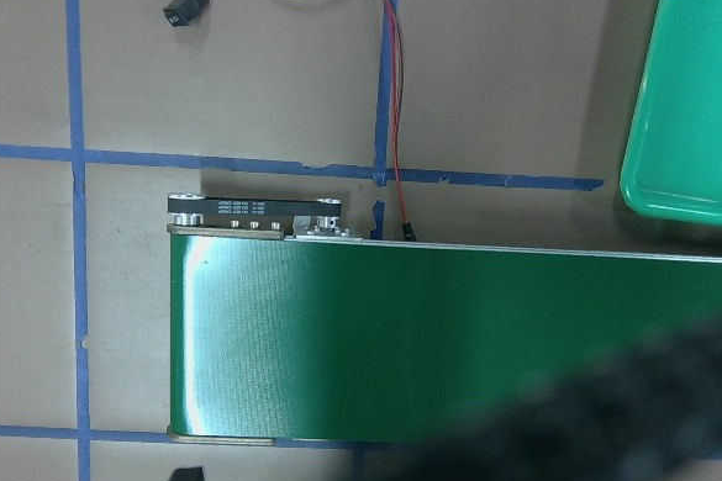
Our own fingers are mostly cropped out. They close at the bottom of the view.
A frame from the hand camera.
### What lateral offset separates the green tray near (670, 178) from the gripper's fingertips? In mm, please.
270 mm to the right

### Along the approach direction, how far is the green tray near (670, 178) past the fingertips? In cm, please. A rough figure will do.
32 cm

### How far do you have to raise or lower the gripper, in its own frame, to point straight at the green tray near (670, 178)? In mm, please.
102 mm up

